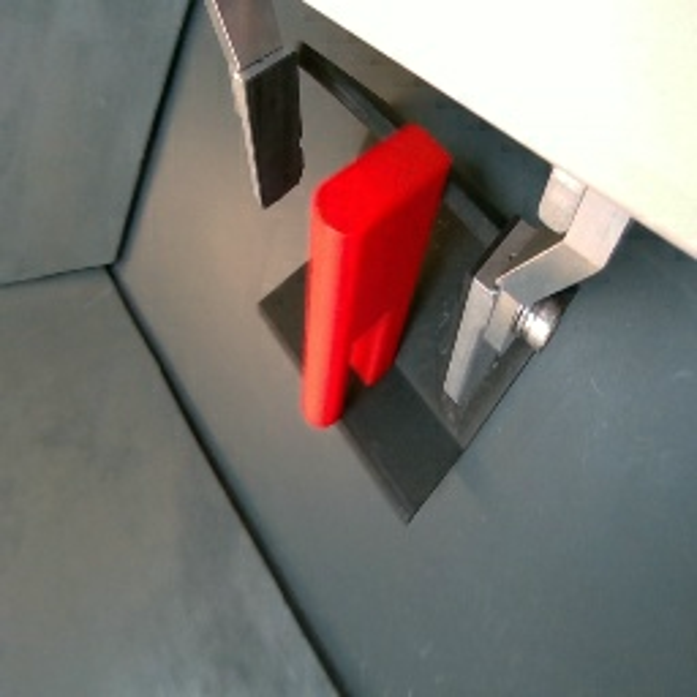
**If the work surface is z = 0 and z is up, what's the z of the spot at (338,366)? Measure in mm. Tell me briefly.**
Relative to the work surface, the height of the spot at (338,366) is 66 millimetres.

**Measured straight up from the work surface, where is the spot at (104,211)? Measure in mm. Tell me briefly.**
The spot at (104,211) is 18 millimetres above the work surface.

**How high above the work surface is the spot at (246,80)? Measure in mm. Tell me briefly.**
The spot at (246,80) is 108 millimetres above the work surface.

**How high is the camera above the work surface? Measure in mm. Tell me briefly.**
The camera is 211 millimetres above the work surface.

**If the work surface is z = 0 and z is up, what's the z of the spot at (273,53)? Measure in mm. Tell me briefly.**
Measured up from the work surface, the spot at (273,53) is at 99 millimetres.

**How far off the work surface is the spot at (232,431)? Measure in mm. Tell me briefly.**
The spot at (232,431) is 0 millimetres above the work surface.

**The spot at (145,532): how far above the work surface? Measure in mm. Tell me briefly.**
Measured up from the work surface, the spot at (145,532) is at 48 millimetres.

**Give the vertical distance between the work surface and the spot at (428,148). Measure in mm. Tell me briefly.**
Relative to the work surface, the height of the spot at (428,148) is 68 millimetres.

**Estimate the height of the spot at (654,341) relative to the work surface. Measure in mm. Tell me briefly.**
The spot at (654,341) is 0 millimetres above the work surface.

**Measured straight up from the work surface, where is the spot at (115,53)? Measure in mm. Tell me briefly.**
Measured up from the work surface, the spot at (115,53) is at 31 millimetres.

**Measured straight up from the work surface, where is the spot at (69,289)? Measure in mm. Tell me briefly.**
Relative to the work surface, the height of the spot at (69,289) is 28 millimetres.

